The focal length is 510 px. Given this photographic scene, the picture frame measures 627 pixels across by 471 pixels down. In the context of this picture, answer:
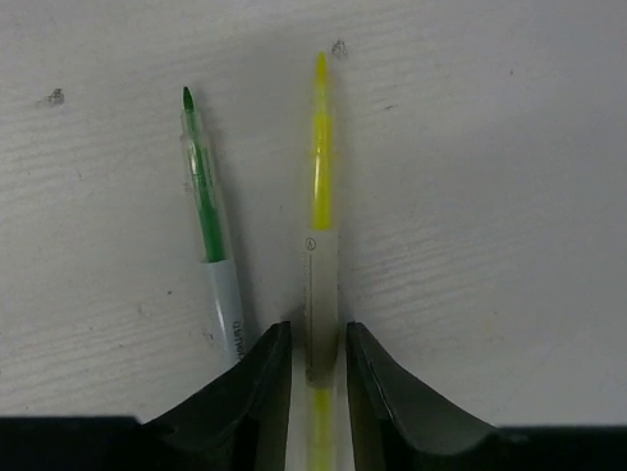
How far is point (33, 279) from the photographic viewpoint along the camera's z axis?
5.66 inches

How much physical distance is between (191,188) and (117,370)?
61mm

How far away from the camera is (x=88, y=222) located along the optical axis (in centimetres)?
14.0

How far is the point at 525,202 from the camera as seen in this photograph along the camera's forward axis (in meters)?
0.146

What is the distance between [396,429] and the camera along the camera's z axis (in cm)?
6.7

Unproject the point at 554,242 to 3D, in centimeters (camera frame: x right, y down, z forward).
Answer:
(7.3, 0.2, 15.0)

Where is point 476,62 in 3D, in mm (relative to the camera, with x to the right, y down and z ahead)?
(44, -47, 136)

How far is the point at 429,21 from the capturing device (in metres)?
0.132

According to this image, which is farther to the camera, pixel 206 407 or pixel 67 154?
pixel 67 154

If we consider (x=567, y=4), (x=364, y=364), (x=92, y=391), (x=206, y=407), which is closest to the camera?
(x=206, y=407)

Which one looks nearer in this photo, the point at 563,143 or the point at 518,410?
the point at 563,143

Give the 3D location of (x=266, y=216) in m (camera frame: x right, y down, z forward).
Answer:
(-0.013, -0.005, 0.142)

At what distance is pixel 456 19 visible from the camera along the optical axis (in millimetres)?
133

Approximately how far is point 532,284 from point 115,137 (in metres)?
0.129

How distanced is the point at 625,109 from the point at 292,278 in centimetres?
10.7

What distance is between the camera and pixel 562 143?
14.3 centimetres

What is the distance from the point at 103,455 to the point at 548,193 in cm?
14.2

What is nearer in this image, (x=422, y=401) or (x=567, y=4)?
(x=422, y=401)

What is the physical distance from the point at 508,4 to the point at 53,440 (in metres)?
0.142

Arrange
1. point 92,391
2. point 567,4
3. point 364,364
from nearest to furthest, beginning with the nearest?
point 364,364, point 567,4, point 92,391

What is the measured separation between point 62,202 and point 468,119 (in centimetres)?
11.5

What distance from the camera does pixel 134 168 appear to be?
13.8cm

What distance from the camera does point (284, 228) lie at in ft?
0.468
